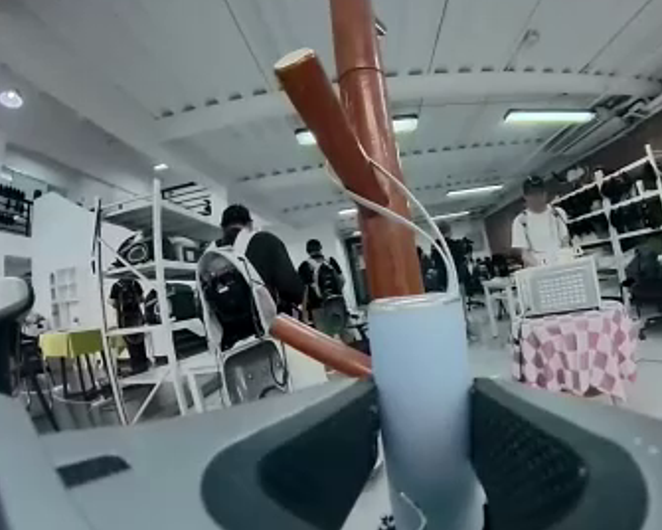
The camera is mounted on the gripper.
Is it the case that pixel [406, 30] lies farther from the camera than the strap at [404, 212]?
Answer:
yes
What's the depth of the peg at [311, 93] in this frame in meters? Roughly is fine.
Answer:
0.1
